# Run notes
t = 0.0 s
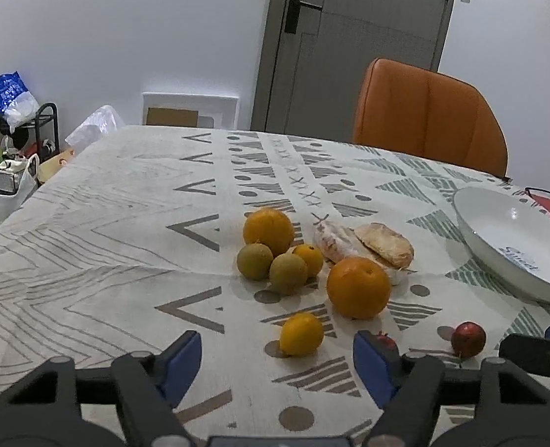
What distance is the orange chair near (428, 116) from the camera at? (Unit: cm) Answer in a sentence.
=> The depth is 86.8 cm.
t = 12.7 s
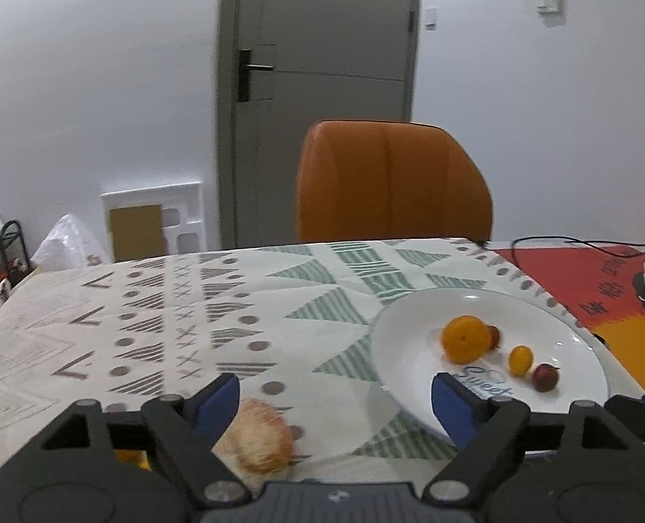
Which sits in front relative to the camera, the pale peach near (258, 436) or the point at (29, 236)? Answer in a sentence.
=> Pretty sure it's the pale peach near (258, 436).
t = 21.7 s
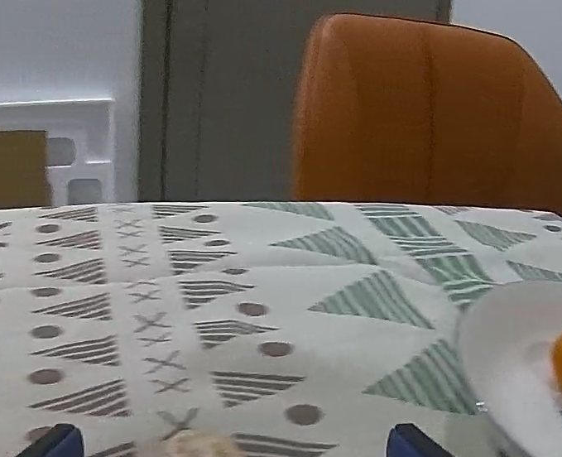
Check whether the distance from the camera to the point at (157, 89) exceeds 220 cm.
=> nope
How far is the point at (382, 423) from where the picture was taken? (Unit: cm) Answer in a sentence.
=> It's 29.9 cm away.
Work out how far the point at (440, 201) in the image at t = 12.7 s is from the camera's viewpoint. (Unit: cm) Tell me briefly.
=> 86.0 cm from the camera.
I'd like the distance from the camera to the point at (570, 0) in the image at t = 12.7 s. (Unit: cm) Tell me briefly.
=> Close to 72.7 cm.
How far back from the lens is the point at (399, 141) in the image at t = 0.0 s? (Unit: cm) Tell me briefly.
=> Depth: 82.4 cm.
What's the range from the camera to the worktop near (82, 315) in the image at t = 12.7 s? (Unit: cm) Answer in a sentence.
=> The camera is 36.6 cm from the worktop near (82, 315) in the image at t = 12.7 s.
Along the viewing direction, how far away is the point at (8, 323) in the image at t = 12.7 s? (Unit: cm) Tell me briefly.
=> Approximately 33.7 cm.
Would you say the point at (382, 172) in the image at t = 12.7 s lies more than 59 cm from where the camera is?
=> yep
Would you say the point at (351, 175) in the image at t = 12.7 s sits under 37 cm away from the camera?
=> nope
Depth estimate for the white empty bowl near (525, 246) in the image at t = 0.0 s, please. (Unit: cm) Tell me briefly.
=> Depth: 37.7 cm.
